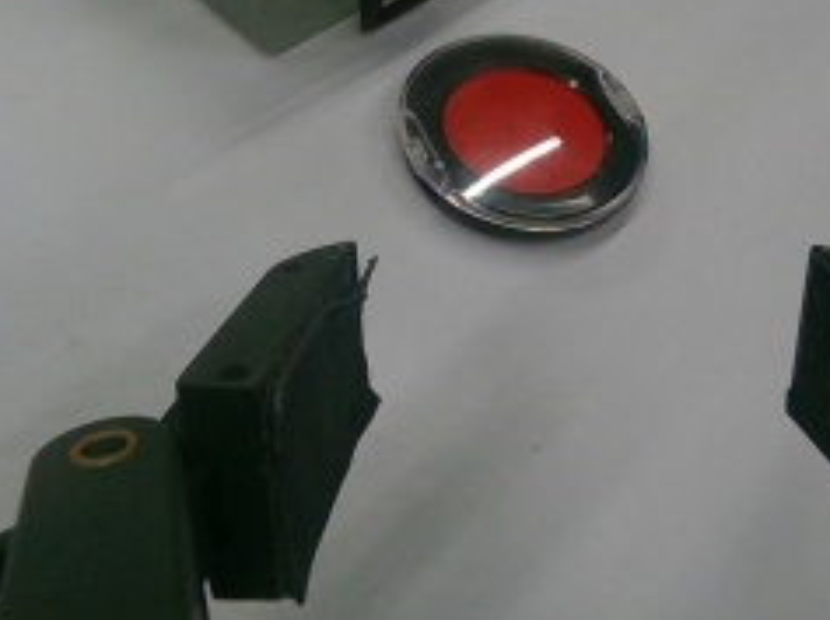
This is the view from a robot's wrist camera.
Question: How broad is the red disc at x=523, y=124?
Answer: 3.9 cm

